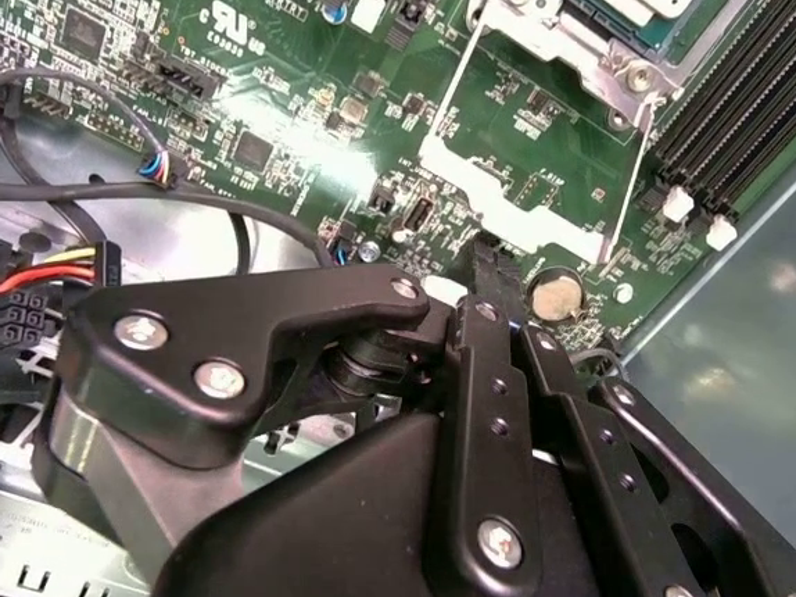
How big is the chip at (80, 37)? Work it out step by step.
Real span ≈ 1.2 cm
Opposite edges: (74, 52), (91, 17)
Span in pixels = √((91 − 74)² + (52 − 17)²) = 39 px
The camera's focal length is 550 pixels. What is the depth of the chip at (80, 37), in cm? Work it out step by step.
Distance = focal length × real span ÷ span in pixels = 550 × 1.2 ÷ 39 = 16.9 cm
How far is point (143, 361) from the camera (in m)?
0.068
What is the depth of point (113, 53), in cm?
17.0
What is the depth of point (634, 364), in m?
0.222
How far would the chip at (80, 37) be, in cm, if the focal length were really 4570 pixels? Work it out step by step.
Distance = focal length × real span ÷ span in pixels = 4570 × 1.2 ÷ 39 = 140.6 cm
